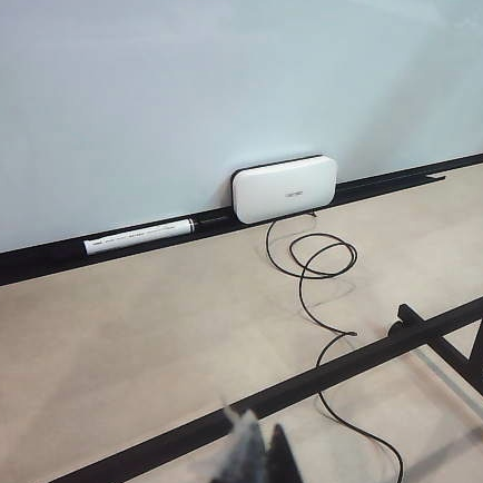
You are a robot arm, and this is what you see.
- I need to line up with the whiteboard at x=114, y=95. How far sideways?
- Relative to the jaws, the side-to-side position of the whiteboard at x=114, y=95 is 17.2 cm to the left.
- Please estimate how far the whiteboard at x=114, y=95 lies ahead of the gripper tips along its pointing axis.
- Along where the gripper points, the separation between its tips and the whiteboard at x=114, y=95 is 39.4 cm.
